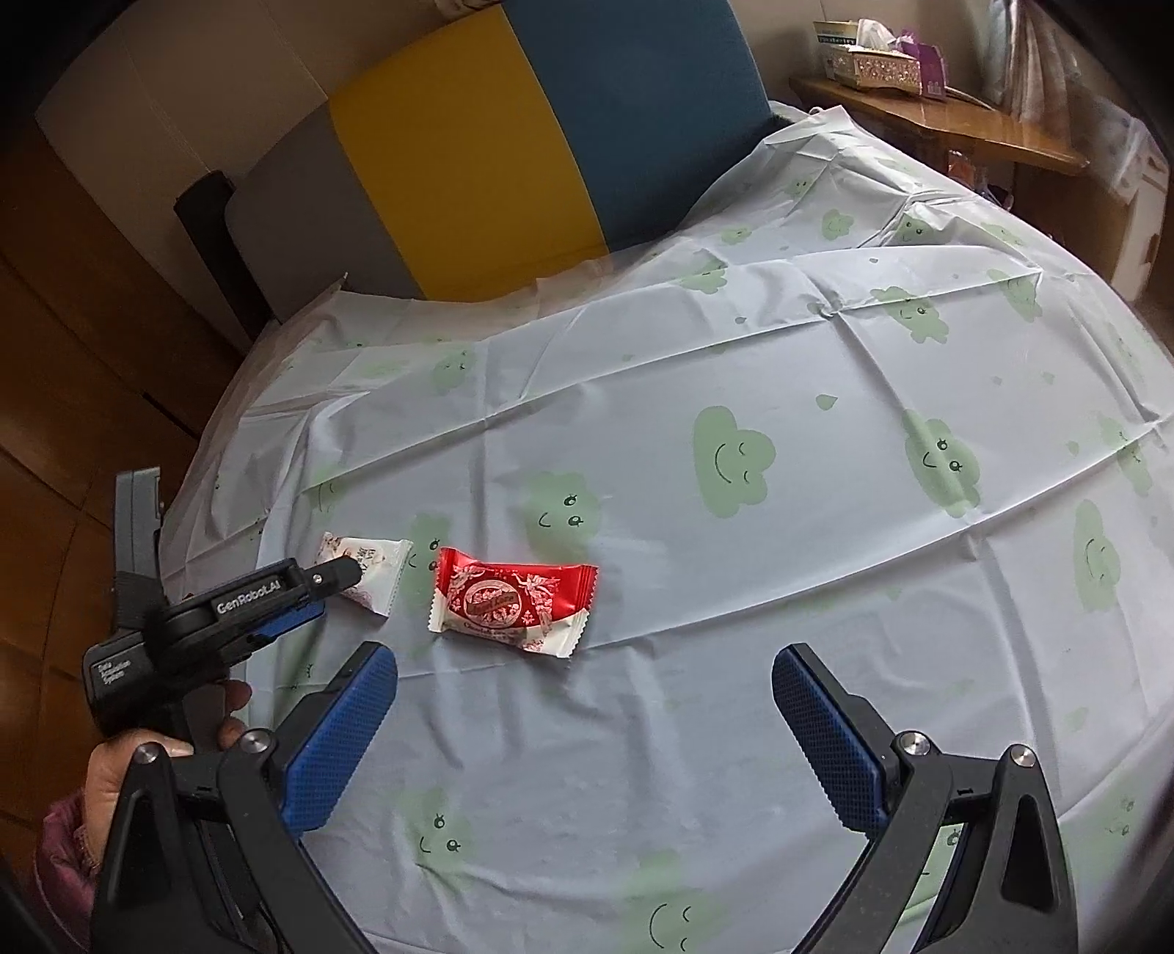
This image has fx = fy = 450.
[request] How must the smaller white packet near <381, 558> translate in the camera frame (left/right, up/down, forward/back) to arrive where the red-and-white packet near <532, 607> is?
a. 10.5 centimeters to the right, 1.8 centimeters down, 5.1 centimeters back
b. 10.5 centimeters to the left, 1.8 centimeters down, 5.1 centimeters back
[reply] a. 10.5 centimeters to the right, 1.8 centimeters down, 5.1 centimeters back
[request] Would the red-and-white packet near <532, 607> be too wide for fingers opened to 8 centimeters?
a. No
b. Yes
[reply] a. No
